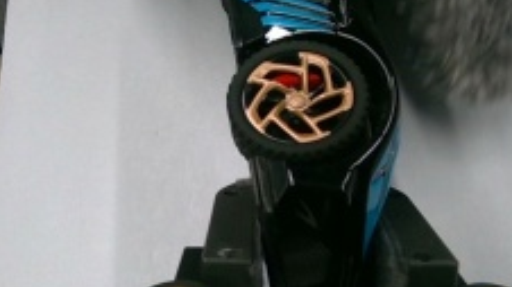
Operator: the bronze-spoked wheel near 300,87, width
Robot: 2.0 cm
